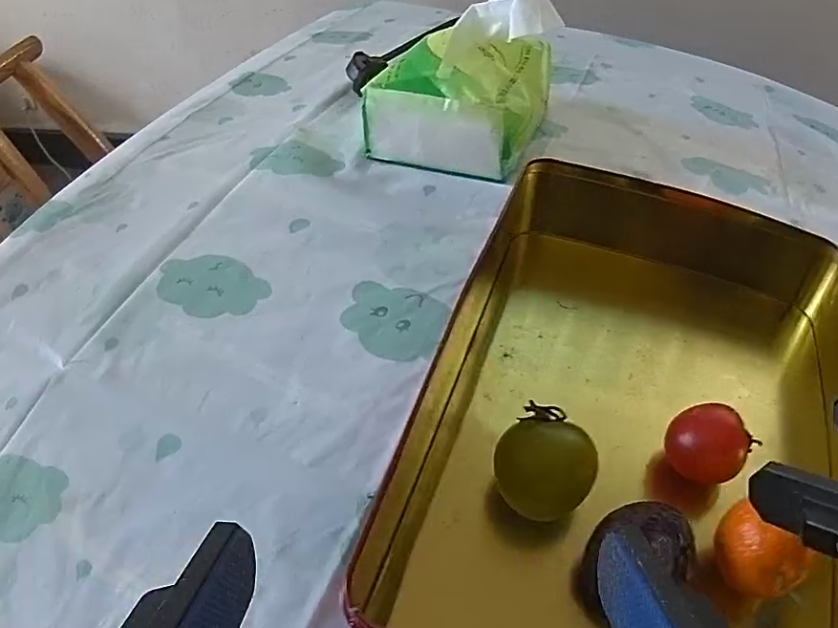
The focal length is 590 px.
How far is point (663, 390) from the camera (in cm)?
24.7
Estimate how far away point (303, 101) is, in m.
0.430
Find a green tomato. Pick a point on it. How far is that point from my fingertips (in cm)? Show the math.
Where the fingertips would meet: pixel (423, 529), depth ≈ 13.1 cm
Green tomato: pixel (546, 460), depth ≈ 19.4 cm
Forward = object depth − fingertip depth = 19.4 − 13.1 = 6.3 cm
Right of the fingertips ≈ 4.1 cm
Down from the fingertips ≈ -0.6 cm
Straight-line distance = √(forward² + right² + down²) = √(6.3² + 4.1² + (-0.6)²) = 7.5 cm
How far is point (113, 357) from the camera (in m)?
0.261
